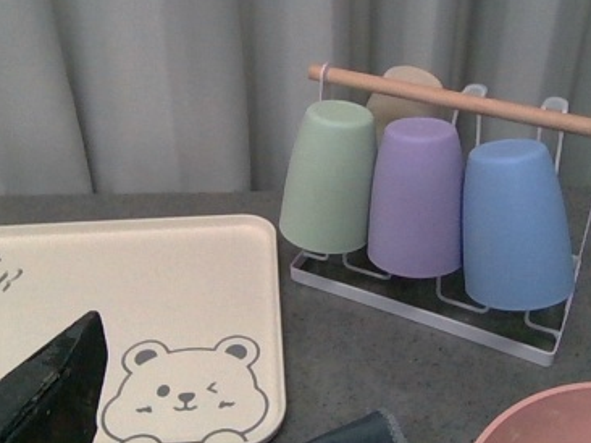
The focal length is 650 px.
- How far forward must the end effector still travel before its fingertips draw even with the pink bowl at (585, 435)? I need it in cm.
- The pink bowl at (585, 435): 16.1 cm.
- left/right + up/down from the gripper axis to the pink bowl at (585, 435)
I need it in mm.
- Shift 147 mm to the right and 227 mm down.
